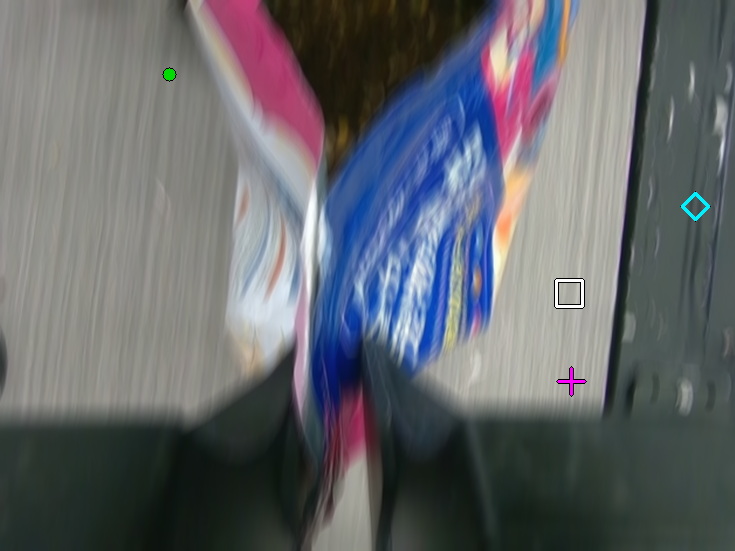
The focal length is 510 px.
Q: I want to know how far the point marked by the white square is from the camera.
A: 0.400 m.
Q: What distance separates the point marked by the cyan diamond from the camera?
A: 0.397 m.
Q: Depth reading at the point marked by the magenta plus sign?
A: 0.398 m.
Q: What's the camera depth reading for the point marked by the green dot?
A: 0.427 m.
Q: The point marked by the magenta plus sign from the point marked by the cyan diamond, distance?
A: 0.166 m.
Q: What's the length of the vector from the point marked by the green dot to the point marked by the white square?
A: 0.379 m.
